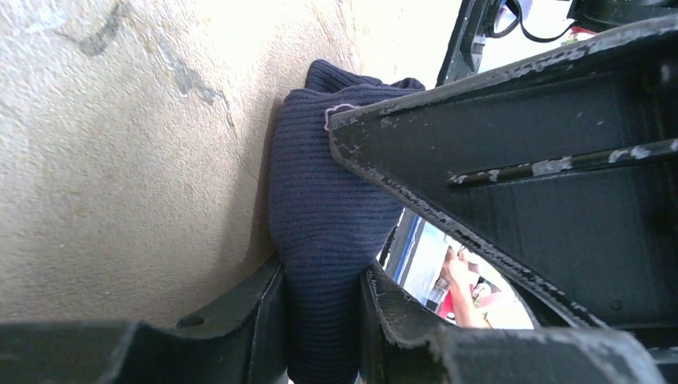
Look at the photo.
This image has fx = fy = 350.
Are the camera and pixel (211,318) separated by more than 10 cm? Return a boolean. false
Are the camera and pixel (428,102) separated by more than 20 cm? Return a boolean. false
Are the camera and pixel (238,294) separated by more than 21 cm? Return a boolean. false
Are the camera and pixel (562,164) separated by more than 18 cm? Return a boolean. false
Are the camera and pixel (282,40) separated by more than 19 cm? Return a boolean. false
Are the camera and pixel (52,323) separated by more than 5 cm? Return a boolean. false
How far does the camera sit from pixel (33,284), in cm? about 6.6 cm
